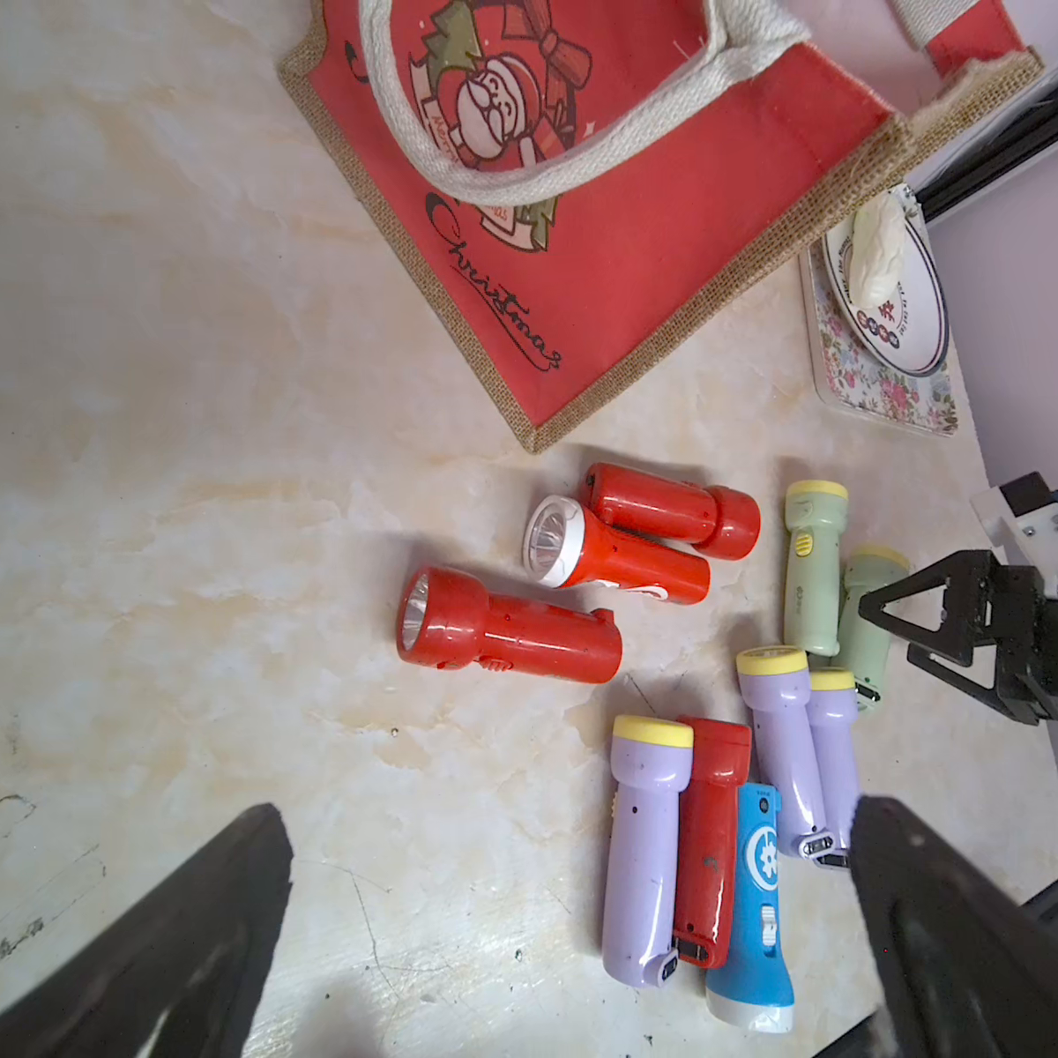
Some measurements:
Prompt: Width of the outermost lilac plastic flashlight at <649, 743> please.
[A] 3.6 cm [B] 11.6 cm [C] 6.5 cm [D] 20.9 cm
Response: [A] 3.6 cm

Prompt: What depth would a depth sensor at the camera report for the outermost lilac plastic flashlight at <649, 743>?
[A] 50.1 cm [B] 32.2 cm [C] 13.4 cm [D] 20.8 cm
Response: [B] 32.2 cm

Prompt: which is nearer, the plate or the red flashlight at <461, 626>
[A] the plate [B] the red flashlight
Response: [B] the red flashlight

